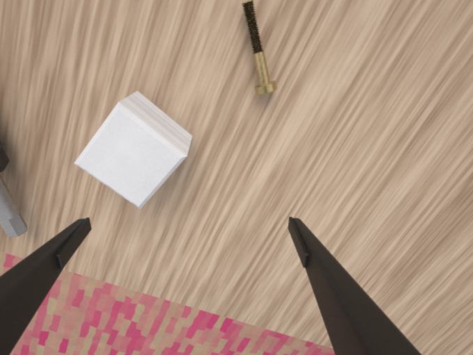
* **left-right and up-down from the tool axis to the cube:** left: 0.02 meters, up: 0.02 meters
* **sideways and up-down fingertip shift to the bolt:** right: 0.03 meters, up: 0.05 meters
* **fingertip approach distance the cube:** 0.02 meters
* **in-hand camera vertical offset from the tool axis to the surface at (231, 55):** up: 0.05 meters
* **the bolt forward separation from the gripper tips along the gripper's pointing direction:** 0.04 meters
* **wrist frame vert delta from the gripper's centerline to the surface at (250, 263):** down: 0.06 meters
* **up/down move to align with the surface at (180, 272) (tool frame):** down: 0.07 meters
